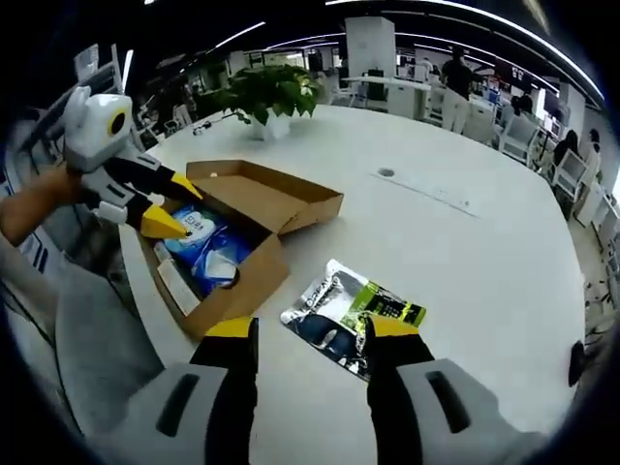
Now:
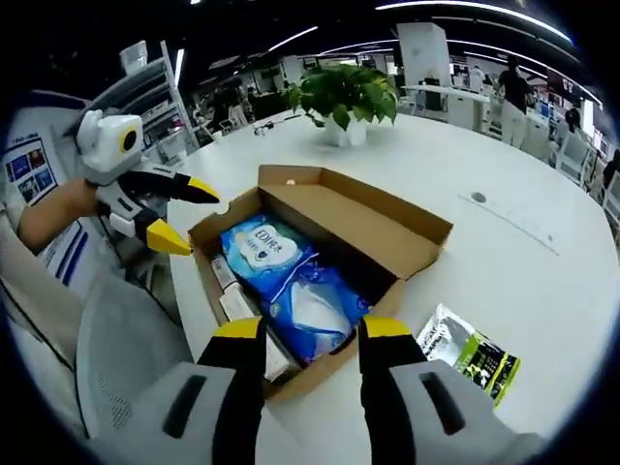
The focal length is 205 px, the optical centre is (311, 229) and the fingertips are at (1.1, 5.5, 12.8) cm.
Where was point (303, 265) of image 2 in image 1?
[215, 236]
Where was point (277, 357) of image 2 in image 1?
[193, 301]
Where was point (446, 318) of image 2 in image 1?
[338, 271]
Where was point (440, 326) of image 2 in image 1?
[332, 279]
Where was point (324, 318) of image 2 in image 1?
[227, 271]
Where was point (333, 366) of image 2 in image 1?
[229, 300]
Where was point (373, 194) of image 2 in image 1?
[272, 175]
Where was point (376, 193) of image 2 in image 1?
[274, 174]
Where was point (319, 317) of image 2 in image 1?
[224, 271]
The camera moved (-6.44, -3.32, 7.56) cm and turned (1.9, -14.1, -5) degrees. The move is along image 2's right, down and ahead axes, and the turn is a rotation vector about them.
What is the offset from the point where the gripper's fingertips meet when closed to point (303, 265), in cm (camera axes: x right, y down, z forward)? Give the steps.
In image 1: (215, 236)
Lens distortion: too large to triangulate
Estimated depth ≈ 25.4 cm
Right of the camera = (x − centre x) × depth ÷ focal length = (303 − 311) × 25.4 ÷ 205 = -1.0 cm
Down from the camera = (y − centre y) × depth ÷ focal length = (265 − 229) × 25.4 ÷ 205 = 4.5 cm
From the fingertips = (right, down, depth) − fingertips = (-1.0, 4.5, 25.4) − (1.1, 5.5, 12.8) = (-2.1, -1.0, 12.6) cm
Between the fingers? no
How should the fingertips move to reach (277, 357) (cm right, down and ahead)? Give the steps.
In image 1: (193, 301)
Lens distortion: too large to triangulate
Estimated depth ≈ 15.8 cm
Right of the camera ≈ -3.1 cm
Down from the camera ≈ 11.8 cm
From the fingertips = (right, down, depth) − fingertips = (-3.1, 11.8, 15.8) − (1.1, 5.5, 12.8) = (-4.2, 6.3, 3.0) cm
Between the fingers? no
